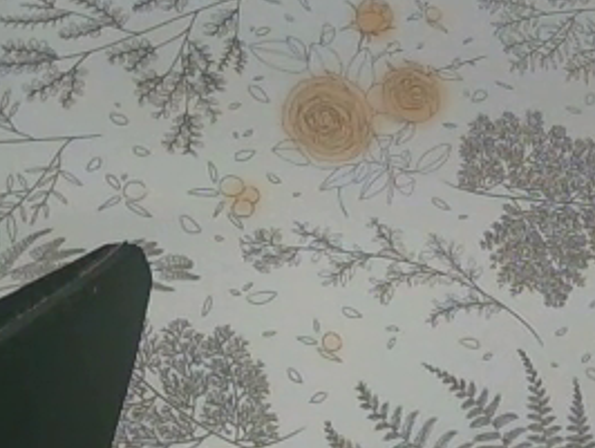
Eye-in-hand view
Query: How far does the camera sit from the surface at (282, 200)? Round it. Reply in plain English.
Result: It's roughly 35 cm from the lens.
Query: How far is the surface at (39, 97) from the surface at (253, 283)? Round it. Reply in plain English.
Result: Roughly 11 cm in a straight line.
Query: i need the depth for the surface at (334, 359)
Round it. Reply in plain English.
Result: 34 cm from the camera.
